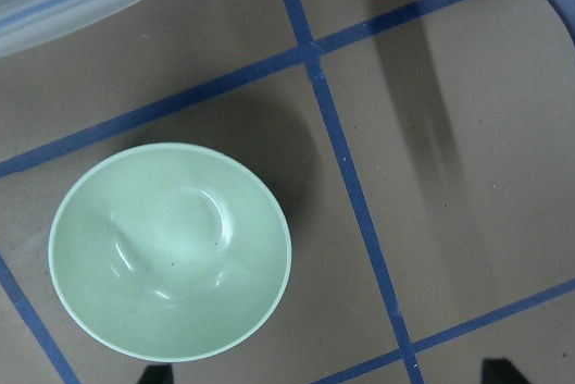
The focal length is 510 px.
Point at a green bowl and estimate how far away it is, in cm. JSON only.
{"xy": [170, 251], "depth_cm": 33.8}
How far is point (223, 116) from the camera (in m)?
0.32
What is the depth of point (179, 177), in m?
0.32
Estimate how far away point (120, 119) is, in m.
0.32
